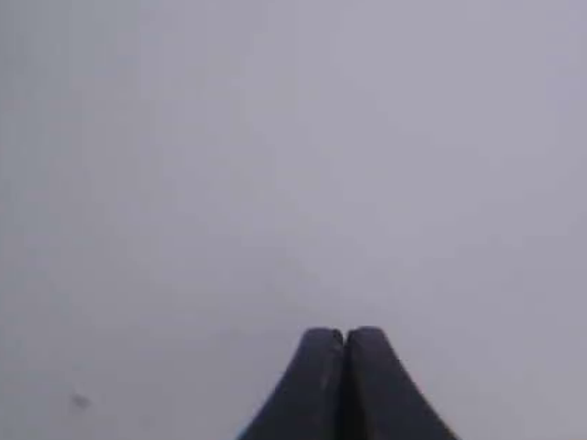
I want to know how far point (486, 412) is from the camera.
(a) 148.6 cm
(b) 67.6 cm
b
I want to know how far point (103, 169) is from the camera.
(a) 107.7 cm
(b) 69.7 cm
b
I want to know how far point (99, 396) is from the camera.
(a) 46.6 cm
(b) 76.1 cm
b
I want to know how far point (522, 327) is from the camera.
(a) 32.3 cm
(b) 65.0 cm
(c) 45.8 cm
b
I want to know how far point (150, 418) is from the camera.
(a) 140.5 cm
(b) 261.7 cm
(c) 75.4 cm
c
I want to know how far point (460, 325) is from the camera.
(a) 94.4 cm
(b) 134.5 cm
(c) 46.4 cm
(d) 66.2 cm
d
